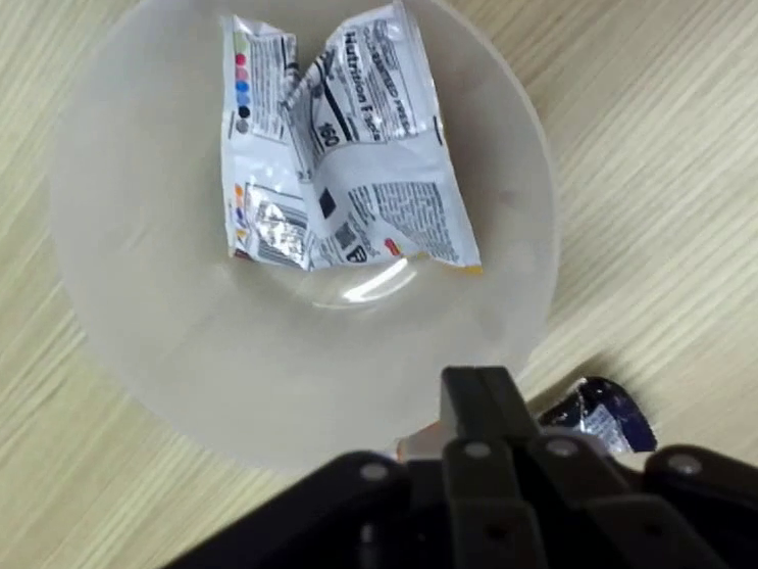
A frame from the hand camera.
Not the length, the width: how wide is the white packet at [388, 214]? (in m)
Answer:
0.06 m.
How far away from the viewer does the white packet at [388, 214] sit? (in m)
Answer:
0.33 m.
